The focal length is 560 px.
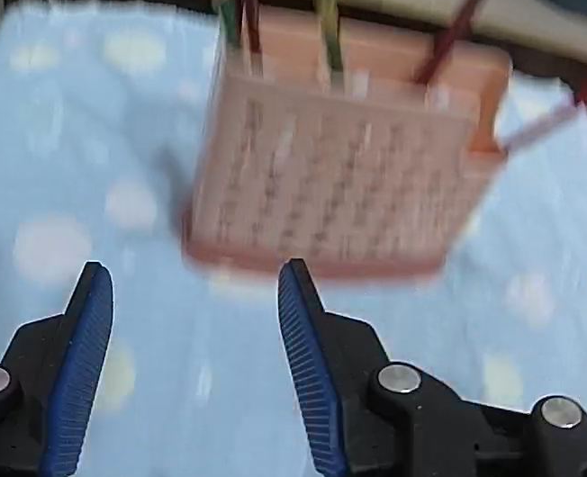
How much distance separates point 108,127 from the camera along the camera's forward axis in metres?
0.405

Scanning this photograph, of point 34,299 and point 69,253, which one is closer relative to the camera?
point 34,299

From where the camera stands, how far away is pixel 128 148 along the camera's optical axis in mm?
396

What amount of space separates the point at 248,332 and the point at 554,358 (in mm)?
223

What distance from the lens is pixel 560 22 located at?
0.759 metres

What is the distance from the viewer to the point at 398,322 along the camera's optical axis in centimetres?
35.9

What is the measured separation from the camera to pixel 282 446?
0.952ft

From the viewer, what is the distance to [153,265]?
13.32 inches

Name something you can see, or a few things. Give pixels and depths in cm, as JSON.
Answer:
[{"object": "pink plastic basket", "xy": [339, 167], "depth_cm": 29.6}]

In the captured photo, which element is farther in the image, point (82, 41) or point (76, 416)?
point (82, 41)

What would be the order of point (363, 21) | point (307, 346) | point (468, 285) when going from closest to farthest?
1. point (307, 346)
2. point (468, 285)
3. point (363, 21)

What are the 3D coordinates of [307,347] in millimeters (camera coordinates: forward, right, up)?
(100, 3, -20)

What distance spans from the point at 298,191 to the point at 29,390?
0.242 meters

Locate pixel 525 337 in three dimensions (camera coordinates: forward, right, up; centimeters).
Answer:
(37.4, 16.9, -7.7)

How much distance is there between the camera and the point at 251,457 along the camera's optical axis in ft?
0.925

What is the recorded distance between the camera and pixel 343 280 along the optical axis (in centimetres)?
37.0

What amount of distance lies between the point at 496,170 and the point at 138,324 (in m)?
0.233

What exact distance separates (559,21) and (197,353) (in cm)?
77.1
